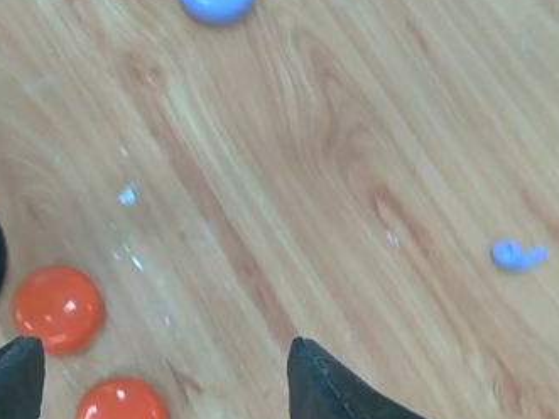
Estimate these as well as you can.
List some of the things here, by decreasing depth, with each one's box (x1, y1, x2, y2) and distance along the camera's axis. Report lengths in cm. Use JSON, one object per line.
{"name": "small blue plastic piece", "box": [491, 240, 549, 272], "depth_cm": 38.4}
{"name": "red round disc", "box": [12, 265, 105, 355], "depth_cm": 35.8}

